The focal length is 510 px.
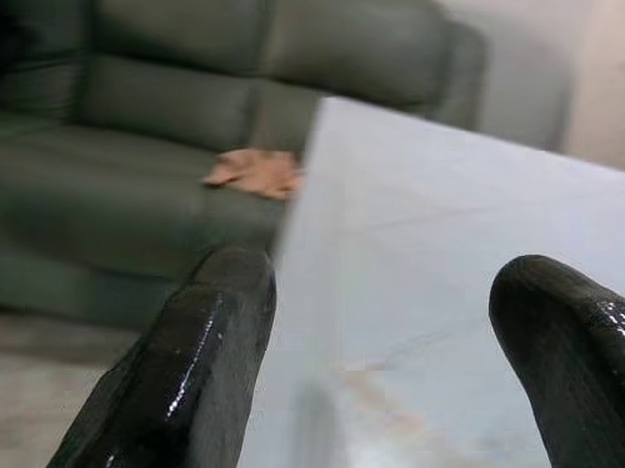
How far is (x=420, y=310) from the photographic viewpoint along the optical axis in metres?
0.302

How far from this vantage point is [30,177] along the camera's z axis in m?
1.047

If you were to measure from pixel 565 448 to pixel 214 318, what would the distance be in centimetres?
5.5

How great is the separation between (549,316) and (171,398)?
0.058 metres

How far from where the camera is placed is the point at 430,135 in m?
0.717

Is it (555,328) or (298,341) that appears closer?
(555,328)

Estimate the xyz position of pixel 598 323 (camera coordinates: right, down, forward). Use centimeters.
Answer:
(4.0, 1.3, 6.9)

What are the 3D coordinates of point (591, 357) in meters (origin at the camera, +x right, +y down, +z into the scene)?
(0.038, 0.017, 0.067)

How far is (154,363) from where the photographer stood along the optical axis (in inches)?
2.55

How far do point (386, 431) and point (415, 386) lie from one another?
0.035 meters

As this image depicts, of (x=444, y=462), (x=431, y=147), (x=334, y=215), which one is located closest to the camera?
(x=444, y=462)

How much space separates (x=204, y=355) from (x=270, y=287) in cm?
3.4

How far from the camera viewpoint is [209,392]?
0.064 meters

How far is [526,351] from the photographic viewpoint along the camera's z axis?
88 mm

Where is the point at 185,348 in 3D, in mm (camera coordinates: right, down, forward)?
(-16, 14, 66)

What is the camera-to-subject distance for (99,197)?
104.1 cm

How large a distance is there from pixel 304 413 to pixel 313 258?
0.133m

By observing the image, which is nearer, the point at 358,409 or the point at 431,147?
the point at 358,409

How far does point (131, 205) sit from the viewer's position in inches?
41.05

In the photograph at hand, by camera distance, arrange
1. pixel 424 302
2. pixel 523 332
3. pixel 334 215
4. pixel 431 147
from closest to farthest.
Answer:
1. pixel 523 332
2. pixel 424 302
3. pixel 334 215
4. pixel 431 147

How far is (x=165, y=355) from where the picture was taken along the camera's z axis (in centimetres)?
6.6

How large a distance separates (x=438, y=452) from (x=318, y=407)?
0.173ft

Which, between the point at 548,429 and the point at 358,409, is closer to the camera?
the point at 548,429
